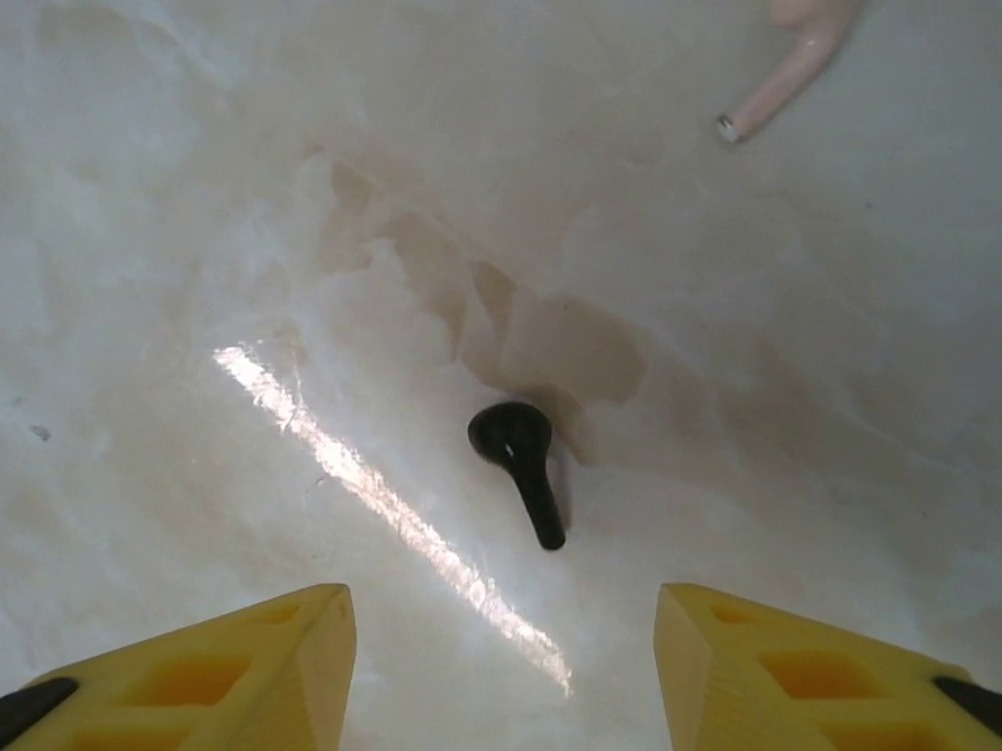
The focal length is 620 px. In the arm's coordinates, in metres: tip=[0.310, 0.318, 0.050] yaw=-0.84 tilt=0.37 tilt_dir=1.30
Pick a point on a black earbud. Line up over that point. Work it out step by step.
Black earbud: at (519, 463)
Where the gripper would land: (537, 533)
Offset right in the picture ~ -0.003 m
Offset up in the picture ~ 0.015 m
Picture right, in the arm's axes = (cos(yaw), sin(yaw)) = (cos(-0.84), sin(-0.84)) = (0.667, -0.745)
Picture up, in the arm's axes = (-sin(yaw), cos(yaw)) = (0.745, 0.667)
Move = offset right * picture right + offset up * picture up = -0.003 * (0.667, -0.745) + 0.015 * (0.745, 0.667) = (0.009, 0.012) m
Target = tip + move = (0.310, 0.318) + (0.009, 0.012) = (0.319, 0.330) m
Length of the move = sqrt(0.009**2 + 0.012**2) = 0.015 m
Already lined up (within 0.02 m)? 0.015 < 0.02, so yes
